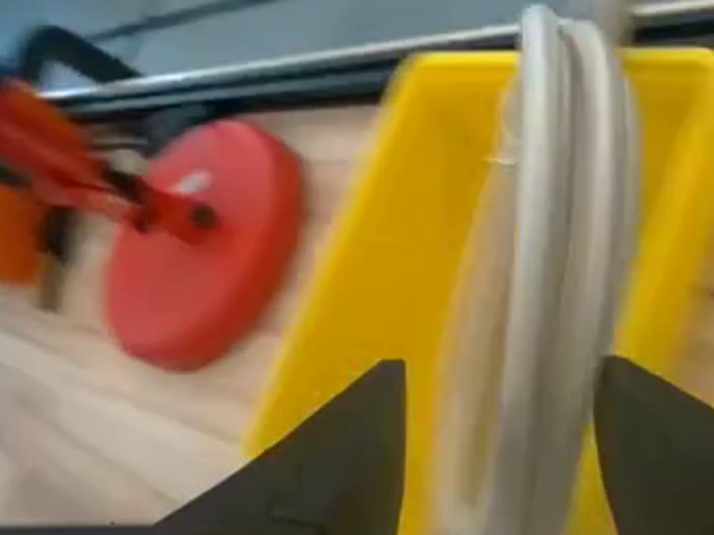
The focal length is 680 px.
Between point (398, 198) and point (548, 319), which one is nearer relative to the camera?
point (548, 319)

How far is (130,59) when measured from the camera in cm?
294.0

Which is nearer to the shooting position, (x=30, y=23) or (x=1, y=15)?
(x=30, y=23)

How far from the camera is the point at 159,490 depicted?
358 mm

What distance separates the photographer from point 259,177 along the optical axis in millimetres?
363

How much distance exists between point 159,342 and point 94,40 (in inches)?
129.46

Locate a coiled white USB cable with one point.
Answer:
(542,267)

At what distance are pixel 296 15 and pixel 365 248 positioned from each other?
2127mm

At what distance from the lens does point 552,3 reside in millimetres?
1484

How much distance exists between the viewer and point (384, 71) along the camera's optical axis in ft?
1.15

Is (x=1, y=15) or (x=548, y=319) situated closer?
(x=548, y=319)

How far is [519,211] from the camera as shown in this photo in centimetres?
10.0

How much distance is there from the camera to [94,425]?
1.380ft

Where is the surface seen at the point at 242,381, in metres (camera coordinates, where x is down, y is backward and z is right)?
(0.057, -0.347, -0.056)

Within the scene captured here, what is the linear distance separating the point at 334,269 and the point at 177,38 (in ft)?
8.91

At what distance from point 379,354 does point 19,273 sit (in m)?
0.39

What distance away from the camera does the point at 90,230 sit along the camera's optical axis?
1.709ft

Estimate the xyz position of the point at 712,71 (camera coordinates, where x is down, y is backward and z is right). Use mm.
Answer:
(-51, -164, 92)
